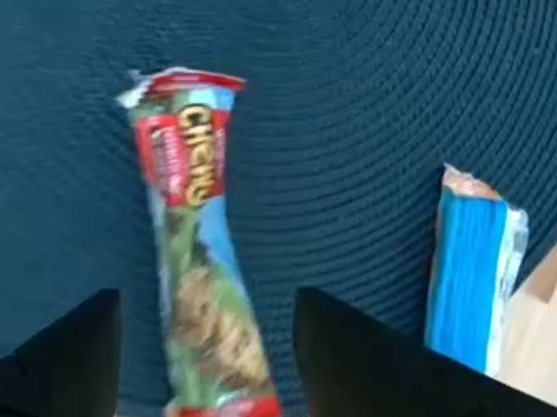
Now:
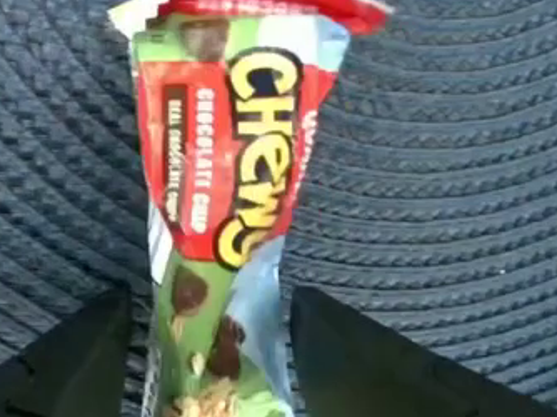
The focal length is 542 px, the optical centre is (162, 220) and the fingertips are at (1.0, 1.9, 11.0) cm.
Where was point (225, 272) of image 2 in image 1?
[192, 211]
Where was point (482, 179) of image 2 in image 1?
[319, 166]
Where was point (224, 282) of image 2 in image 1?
[193, 216]
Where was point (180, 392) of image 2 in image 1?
[179, 277]
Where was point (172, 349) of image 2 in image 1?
[172, 254]
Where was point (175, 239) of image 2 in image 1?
[165, 198]
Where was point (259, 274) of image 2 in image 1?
[211, 210]
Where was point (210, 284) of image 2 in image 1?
[186, 218]
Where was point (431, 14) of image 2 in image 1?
[276, 81]
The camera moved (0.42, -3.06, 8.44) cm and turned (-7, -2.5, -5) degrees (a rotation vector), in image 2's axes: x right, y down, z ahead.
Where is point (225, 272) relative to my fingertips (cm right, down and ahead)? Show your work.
Same point in image 1: (192, 211)
Lens distortion: small
Without the rotation = (192, 211) rotated by (7, 2.5, 5) degrees = (220, 148)
Parallax in y = 148 - 272 = -124 px
Pixels from centre = 148 - 220 = -72 px
Depth = (focal length × move down - pixels from centre × move ahead) / parallax = (542 × (-3.06) - (-72) × 8.44) / (-124) = (-1658.52 - (-607.68)) / (-124) = -1050.84 / (-124) = 8.5 cm
Right of the camera = (x - centre x) × depth / focal length = (225 - 162) × 8.5 / 542 = 1.0 cm
Down from the camera = (y - centre y) × depth / focal length = (272 - 220) × 8.5 / 542 = 0.8 cm
Offset = (right, down, depth) - fingertips = (1.0, 0.8, 8.5) - (1.0, 1.9, 11.0) = (0.0, -1.1, -2.5) cm
Between the fingers? no
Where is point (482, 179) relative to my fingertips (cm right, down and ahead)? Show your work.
Same point in image 1: (319, 166)
Lens distortion: small
Without the rotation = (319, 166) rotated by (7, 2.5, 5) degrees = (355, 112)
Parallax in x = 355 - 482 = -127 px
Pixels from centre = 355 - 162 = 193 px
Depth = (focal length × move right - pixels from centre × move ahead) / parallax = (542 × 0.42 - 193 × 8.44) / (-127) = (227.64 - 1628.92) / (-127) = -1401.28 / (-127) = 11.0 cm
Right of the camera = (x - centre x) × depth / focal length = (482 - 162) × 11.0 / 542 = 6.5 cm
Down from the camera = (y - centre y) × depth / focal length = (179 - 220) × 11.0 / 542 = -0.8 cm
Offset = (right, down, depth) - fingertips = (6.5, -0.8, 11.0) - (1.0, 1.9, 11.0) = (5.5, -2.7, 0.0) cm
Between the fingers? no
